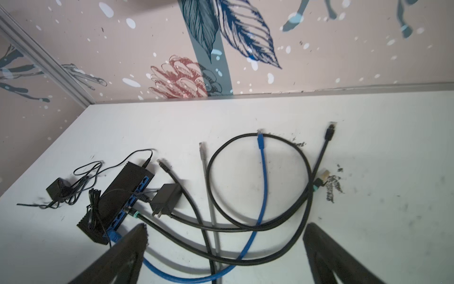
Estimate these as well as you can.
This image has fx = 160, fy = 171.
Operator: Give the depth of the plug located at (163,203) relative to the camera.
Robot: 27.4 centimeters
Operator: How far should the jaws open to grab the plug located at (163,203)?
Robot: 4.0 centimeters
